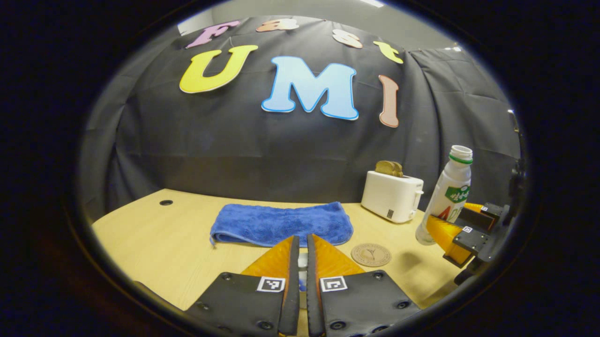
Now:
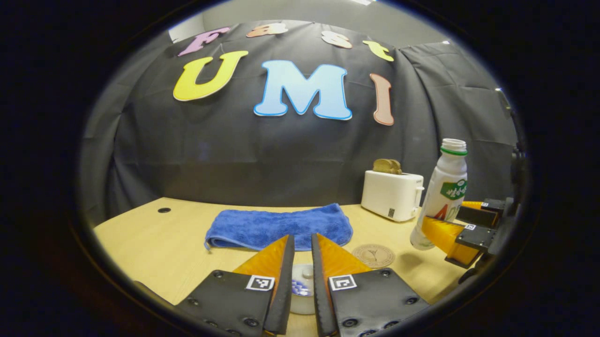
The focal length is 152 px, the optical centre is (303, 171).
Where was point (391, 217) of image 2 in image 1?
[389, 218]
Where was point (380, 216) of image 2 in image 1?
[379, 217]
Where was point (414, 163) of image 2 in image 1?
[416, 166]
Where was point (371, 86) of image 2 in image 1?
[379, 87]
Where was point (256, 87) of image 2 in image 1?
[264, 82]
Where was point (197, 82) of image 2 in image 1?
[204, 75]
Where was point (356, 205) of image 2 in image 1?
[356, 204]
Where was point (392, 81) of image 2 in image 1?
[400, 83]
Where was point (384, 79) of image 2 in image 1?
[392, 81]
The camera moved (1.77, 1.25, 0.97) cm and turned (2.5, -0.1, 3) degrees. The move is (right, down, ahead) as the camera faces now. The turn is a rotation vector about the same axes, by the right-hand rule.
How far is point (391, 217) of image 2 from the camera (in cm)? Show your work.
Same point in image 1: (389, 218)
Lens distortion: too large to triangulate
Depth by eye ~ 44.0 cm
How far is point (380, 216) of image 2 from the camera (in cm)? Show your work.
Same point in image 1: (379, 217)
Lens distortion: too large to triangulate
Depth by eye ~ 49.5 cm
